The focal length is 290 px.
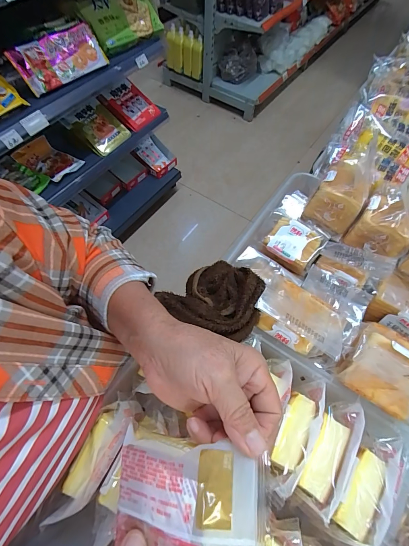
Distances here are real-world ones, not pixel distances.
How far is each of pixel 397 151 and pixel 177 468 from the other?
491mm

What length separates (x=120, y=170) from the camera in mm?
1162

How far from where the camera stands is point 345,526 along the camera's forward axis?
0.866 ft

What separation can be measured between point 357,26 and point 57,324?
2.154 meters

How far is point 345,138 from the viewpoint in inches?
17.78

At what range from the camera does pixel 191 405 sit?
0.219 metres

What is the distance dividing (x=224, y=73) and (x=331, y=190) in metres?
1.435

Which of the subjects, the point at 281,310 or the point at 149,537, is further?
the point at 281,310

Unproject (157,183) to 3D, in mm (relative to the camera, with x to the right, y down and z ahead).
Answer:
(-216, -413, 1325)

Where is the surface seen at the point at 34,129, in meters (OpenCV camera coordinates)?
(-0.386, -0.326, 0.651)

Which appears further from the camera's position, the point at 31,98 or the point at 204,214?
the point at 204,214

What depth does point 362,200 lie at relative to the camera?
0.376m

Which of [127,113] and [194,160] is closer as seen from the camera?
[127,113]

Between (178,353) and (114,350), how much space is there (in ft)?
0.369

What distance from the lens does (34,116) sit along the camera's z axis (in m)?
0.639

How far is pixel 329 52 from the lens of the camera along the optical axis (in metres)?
1.629

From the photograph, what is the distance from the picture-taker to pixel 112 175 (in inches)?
44.93

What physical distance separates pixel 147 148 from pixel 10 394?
1213 mm

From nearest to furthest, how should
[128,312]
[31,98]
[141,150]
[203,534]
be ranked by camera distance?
1. [203,534]
2. [128,312]
3. [31,98]
4. [141,150]

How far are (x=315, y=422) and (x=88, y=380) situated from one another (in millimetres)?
221

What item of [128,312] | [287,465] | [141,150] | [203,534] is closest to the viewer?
[203,534]

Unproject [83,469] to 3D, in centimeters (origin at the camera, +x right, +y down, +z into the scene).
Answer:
(-11.0, 17.8, 26.7)

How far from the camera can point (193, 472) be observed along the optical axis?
0.619 ft
